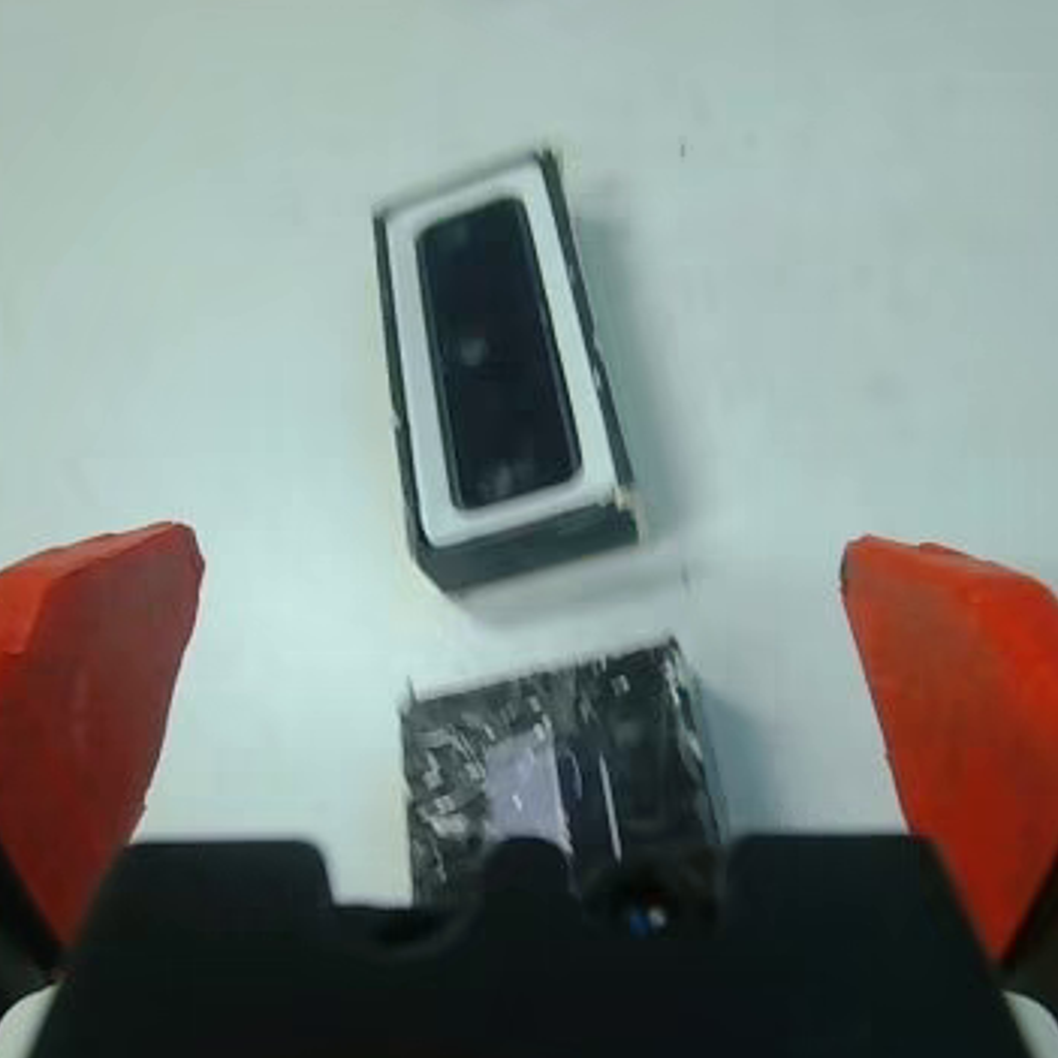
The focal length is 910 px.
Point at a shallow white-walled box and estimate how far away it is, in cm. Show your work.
Pixel: (504, 408)
Edge pixels: (394, 396), (593, 348)
Span in pixels = √((593 − 394)² + (396 − 348)²) = 205 px
Real span ≈ 5.1 cm
Distance from the camera = focal length × real span / span in pixels = 910 × 5.1 / 205 = 22.6 cm
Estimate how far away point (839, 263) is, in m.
0.230
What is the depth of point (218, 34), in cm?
38.8
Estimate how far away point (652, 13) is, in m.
0.293
